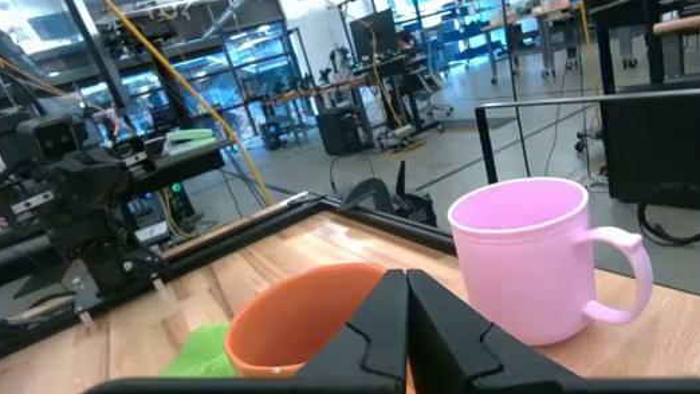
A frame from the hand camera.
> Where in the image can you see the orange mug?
303,322
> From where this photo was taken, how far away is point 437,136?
456.8 cm
